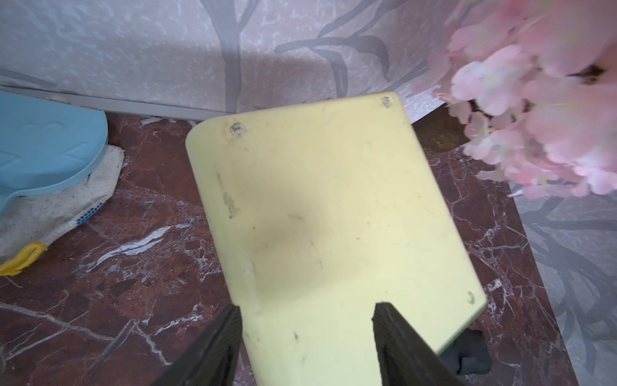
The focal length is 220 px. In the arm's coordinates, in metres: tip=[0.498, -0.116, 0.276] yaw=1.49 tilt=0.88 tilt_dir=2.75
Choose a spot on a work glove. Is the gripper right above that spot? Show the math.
Work glove: pixel (60, 206)
Spot straight below the gripper: (287, 305)
Gap right in the image ≈ -0.241 m
Gap up in the image ≈ 0.094 m
Image right, in the arm's axes = (cos(yaw), sin(yaw)) = (cos(1.49), sin(1.49)) = (0.081, 0.997)
Image up, in the arm's axes = (-sin(yaw), cos(yaw)) = (-0.997, 0.081)
Move = gap right × image right + gap up × image up = -0.241 × (0.081, 0.997) + 0.094 × (-0.997, 0.081) = (-0.113, -0.233) m
Goal = tip + move = (0.498, -0.116) + (-0.113, -0.233) = (0.385, -0.349) m
Length of the move = √((-0.113)² + (-0.233)²) = 0.259 m
Lined up (within 0.02 m)? 0.259 ≥ 0.02, so no
